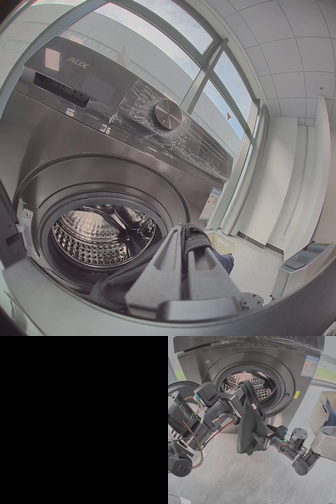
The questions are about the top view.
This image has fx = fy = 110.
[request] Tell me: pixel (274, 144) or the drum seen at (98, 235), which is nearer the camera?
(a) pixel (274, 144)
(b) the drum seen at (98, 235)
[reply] b
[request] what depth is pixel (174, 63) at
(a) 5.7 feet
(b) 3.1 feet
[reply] b
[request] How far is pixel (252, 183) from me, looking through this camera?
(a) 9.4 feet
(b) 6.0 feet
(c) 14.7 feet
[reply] b
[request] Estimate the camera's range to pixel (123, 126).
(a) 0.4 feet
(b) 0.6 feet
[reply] b
